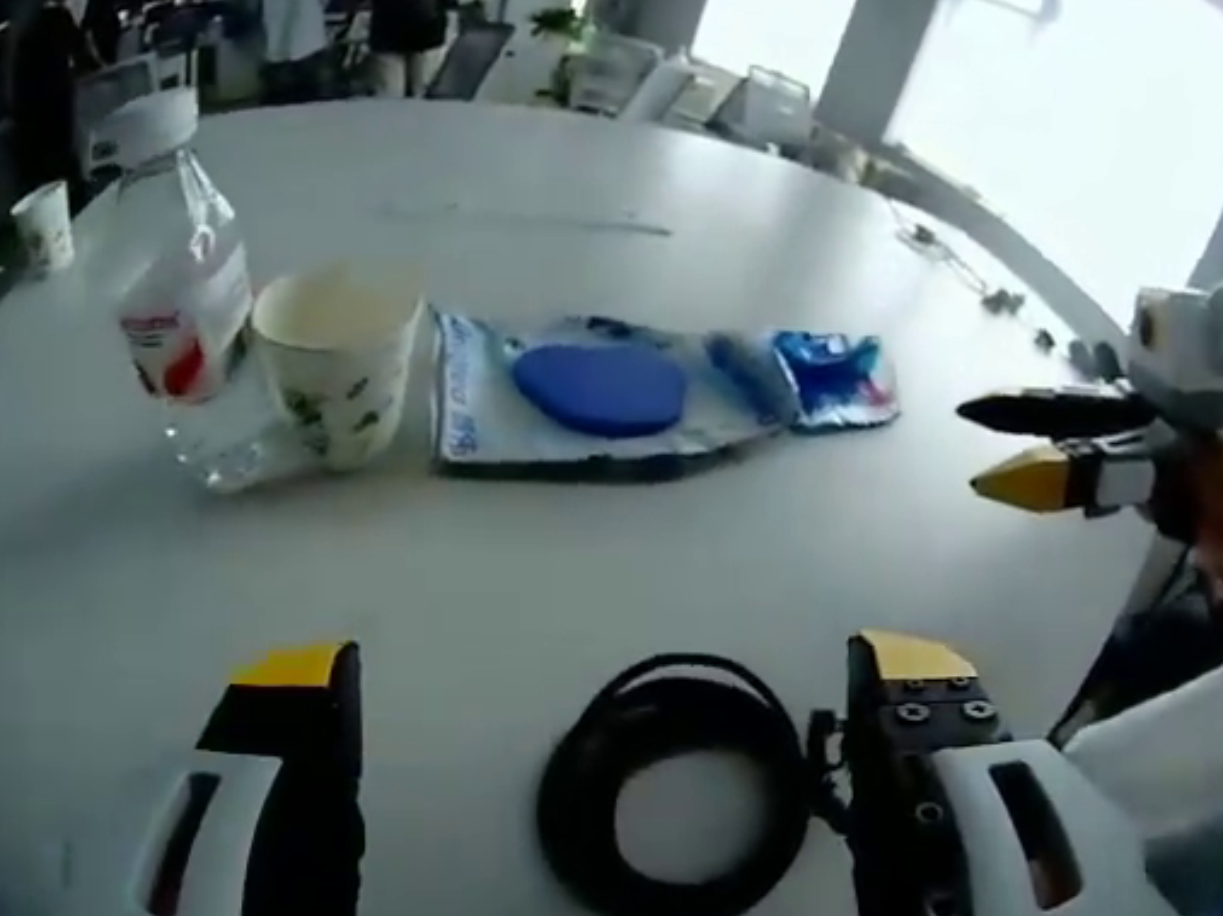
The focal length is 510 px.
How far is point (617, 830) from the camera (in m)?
0.145
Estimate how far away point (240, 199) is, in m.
0.410
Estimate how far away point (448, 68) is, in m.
1.296
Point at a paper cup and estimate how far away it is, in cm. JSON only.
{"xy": [332, 329], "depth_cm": 19.8}
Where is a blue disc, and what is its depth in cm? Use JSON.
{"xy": [612, 390], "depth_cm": 29.8}
